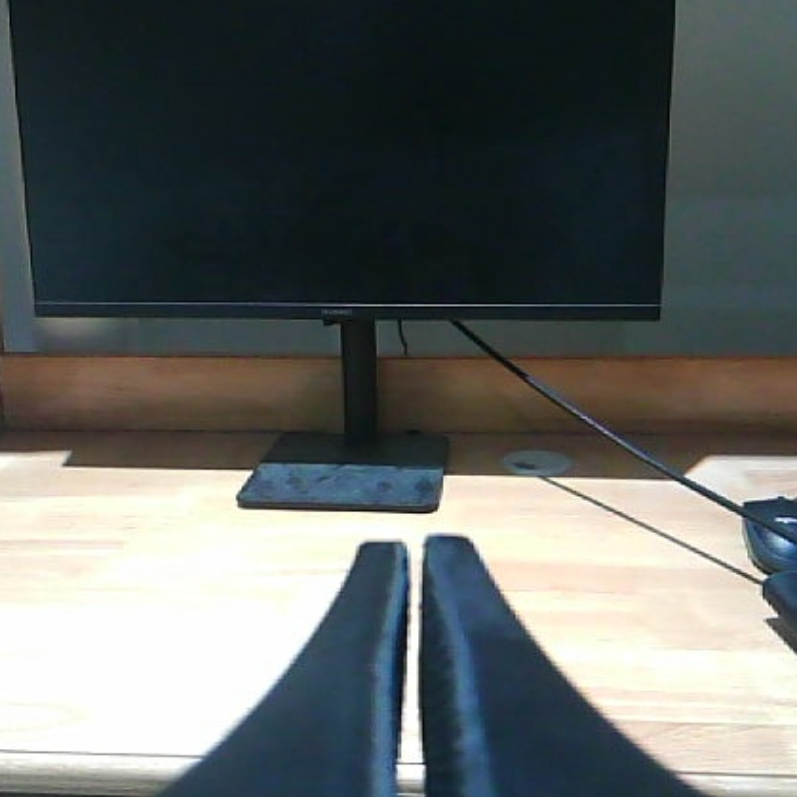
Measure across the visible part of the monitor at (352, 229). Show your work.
Actual size ≈ 52.3 cm
Endpoints: (27, 229), (662, 229)
Apparent size = 662 − 27 = 635 px
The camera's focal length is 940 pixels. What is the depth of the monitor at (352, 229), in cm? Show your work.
Distance from the camera = focal length × actual size ÷ apparent size = 940 × 52.3 ÷ 635 = 77.4 cm
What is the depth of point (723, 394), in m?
0.988
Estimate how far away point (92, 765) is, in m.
0.489
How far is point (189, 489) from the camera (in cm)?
85.0
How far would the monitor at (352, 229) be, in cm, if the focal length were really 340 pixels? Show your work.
Distance from the camera = focal length × actual size ÷ apparent size = 340 × 52.3 ÷ 635 = 28.0 cm
